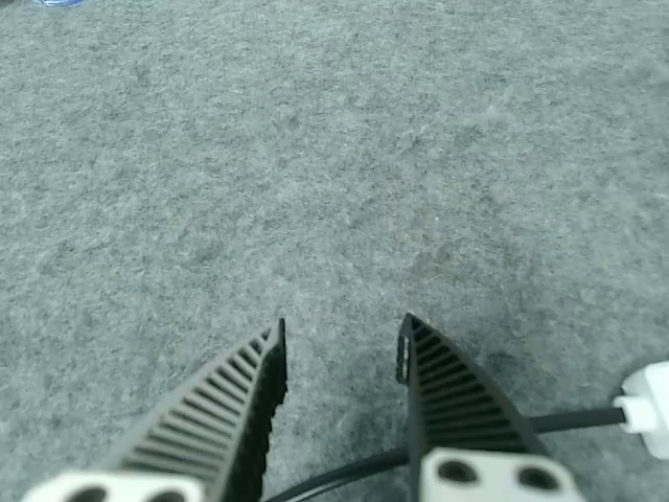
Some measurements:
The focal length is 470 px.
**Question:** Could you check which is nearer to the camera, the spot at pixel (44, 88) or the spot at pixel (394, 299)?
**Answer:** That would be the spot at pixel (394, 299).

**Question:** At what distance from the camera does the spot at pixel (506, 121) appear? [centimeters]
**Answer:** Somewhere near 24.9 cm.

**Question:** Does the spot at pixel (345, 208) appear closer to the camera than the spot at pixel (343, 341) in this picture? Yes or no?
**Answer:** no

